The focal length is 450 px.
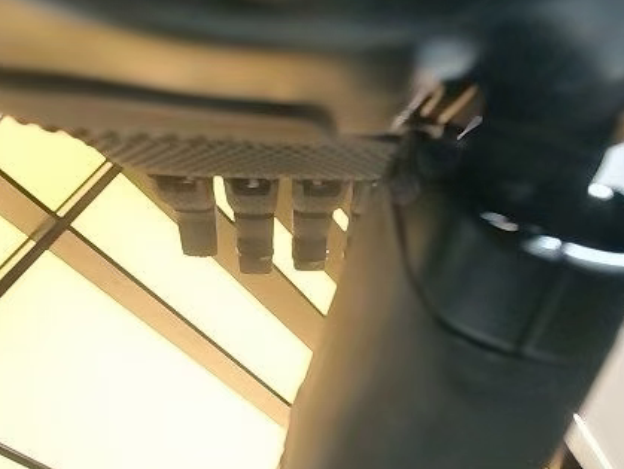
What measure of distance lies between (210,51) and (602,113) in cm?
4.7

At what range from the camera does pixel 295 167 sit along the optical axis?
7.9 centimetres

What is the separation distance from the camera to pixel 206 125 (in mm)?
70

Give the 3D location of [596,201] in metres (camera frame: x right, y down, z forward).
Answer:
(0.033, -0.004, 0.055)

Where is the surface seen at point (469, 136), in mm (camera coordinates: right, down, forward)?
(20, -12, 59)

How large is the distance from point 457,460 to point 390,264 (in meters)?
0.029

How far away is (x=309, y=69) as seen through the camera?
0.191ft

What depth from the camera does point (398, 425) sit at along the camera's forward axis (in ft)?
0.192

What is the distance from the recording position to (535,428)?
5.4 centimetres

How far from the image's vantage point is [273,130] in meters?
0.070

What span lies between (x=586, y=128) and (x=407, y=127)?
0.021 m

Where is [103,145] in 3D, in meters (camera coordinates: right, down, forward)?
(-0.034, -0.014, 0.077)

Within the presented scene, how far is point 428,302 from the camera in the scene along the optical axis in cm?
5.2

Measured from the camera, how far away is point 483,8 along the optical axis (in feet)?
0.165

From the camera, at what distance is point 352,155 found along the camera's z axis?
0.073 m

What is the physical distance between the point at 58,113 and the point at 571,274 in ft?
0.220

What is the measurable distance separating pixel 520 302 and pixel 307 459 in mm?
43

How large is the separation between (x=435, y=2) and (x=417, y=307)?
3.2 centimetres
